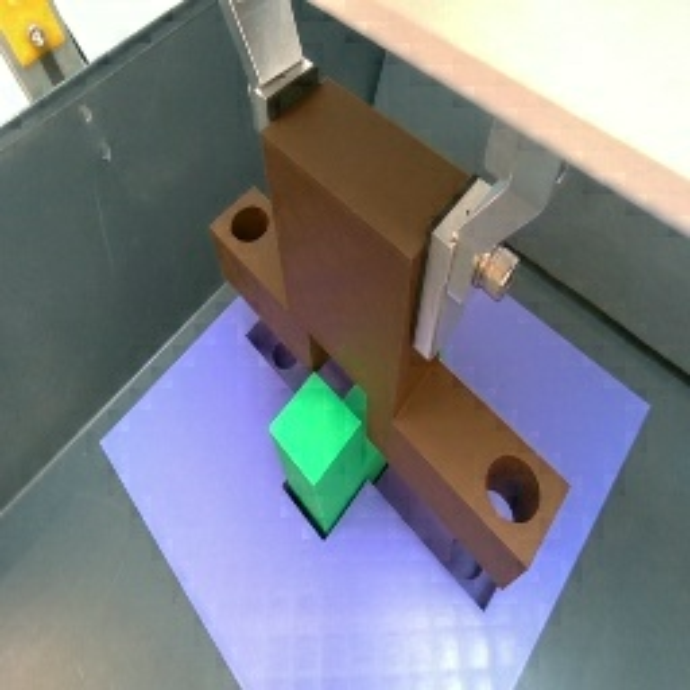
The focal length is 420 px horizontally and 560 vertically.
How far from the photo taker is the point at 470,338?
0.264 m

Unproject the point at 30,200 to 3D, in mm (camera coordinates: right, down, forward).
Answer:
(-187, -66, 254)

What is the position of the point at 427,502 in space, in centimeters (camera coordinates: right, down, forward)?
(3.9, 5.1, 18.1)

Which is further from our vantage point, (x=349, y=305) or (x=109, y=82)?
(x=109, y=82)

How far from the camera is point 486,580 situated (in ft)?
0.736

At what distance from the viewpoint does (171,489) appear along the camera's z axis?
23.6cm

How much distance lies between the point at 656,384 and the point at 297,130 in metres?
0.304

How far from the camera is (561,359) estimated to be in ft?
0.829

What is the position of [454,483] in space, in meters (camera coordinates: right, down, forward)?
(0.043, 0.039, 0.156)

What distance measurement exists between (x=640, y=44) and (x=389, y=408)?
0.383ft

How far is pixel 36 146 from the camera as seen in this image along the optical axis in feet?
0.817

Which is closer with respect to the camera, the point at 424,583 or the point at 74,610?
the point at 424,583

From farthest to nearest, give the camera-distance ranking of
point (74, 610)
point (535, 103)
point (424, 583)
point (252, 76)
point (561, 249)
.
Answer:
point (561, 249)
point (74, 610)
point (424, 583)
point (252, 76)
point (535, 103)

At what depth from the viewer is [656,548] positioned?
25.6cm

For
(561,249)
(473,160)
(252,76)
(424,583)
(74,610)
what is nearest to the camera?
(252,76)

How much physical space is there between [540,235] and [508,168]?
0.276 m

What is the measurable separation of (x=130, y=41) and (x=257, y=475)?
0.221m

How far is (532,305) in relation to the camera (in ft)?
1.097

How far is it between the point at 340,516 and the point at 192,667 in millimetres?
114

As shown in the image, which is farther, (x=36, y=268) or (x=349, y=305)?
(x=36, y=268)

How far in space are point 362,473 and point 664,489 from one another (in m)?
0.205

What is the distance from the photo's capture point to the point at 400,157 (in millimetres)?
124

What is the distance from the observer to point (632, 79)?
0.058 metres
